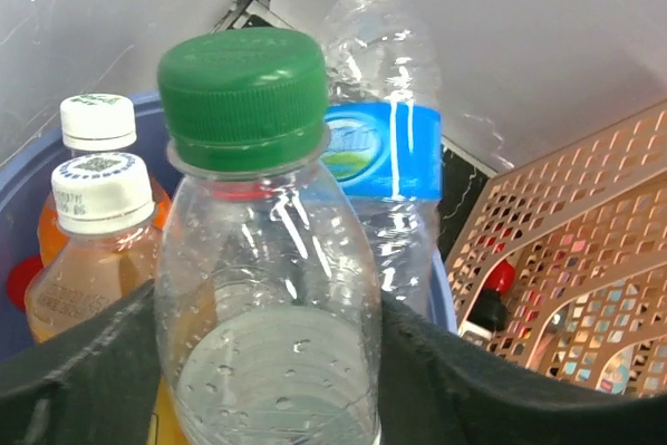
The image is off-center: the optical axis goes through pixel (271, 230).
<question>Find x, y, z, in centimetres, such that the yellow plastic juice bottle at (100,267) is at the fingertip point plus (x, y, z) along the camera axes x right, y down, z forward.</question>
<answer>(-5.7, -0.6, 1.7)</answer>
